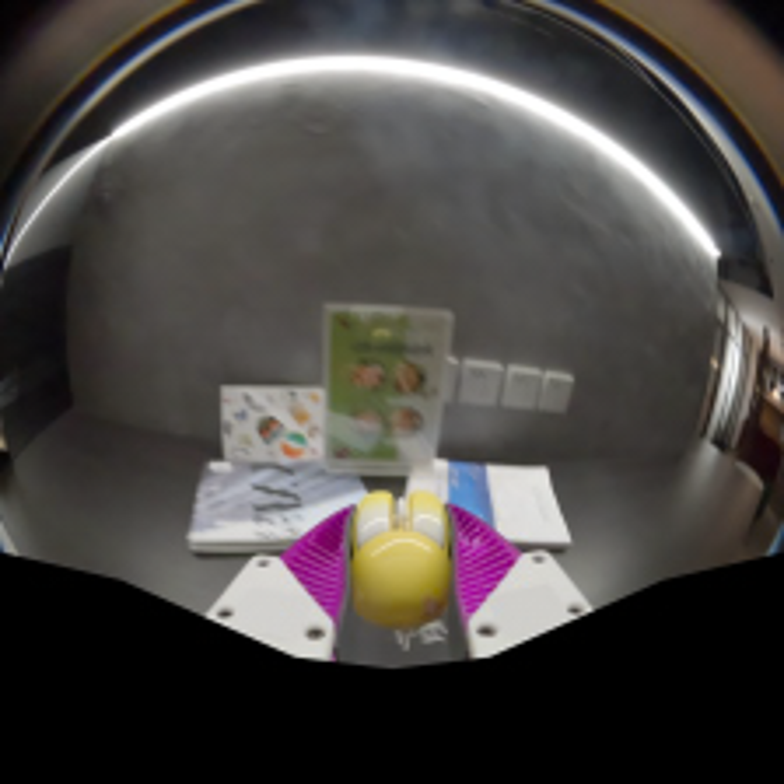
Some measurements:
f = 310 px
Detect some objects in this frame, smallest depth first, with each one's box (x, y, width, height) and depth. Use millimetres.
1. blue and white book: [186, 462, 178, 91], 425 mm
2. blue and white book: [406, 458, 164, 92], 512 mm
3. white patterned card: [220, 385, 102, 77], 563 mm
4. white wall socket: [441, 357, 17, 45], 628 mm
5. white wall socket: [458, 357, 46, 49], 630 mm
6. white wall socket: [500, 364, 42, 46], 638 mm
7. white wall socket: [539, 371, 35, 42], 652 mm

